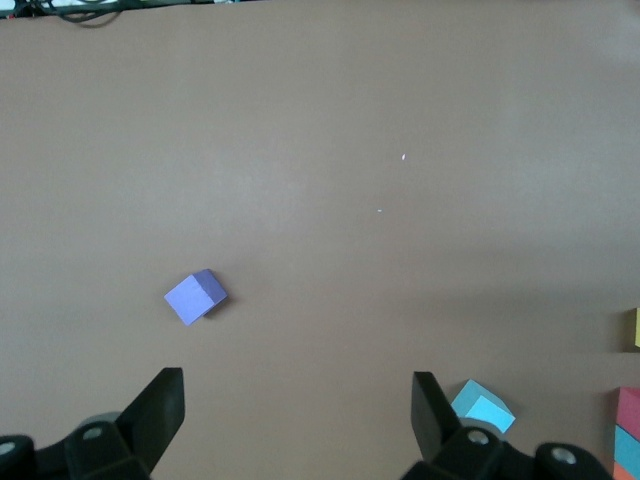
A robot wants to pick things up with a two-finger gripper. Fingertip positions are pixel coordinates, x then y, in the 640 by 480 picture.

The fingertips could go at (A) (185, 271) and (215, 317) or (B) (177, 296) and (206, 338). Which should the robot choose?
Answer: A

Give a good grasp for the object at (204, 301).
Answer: [[190, 269], [206, 322]]

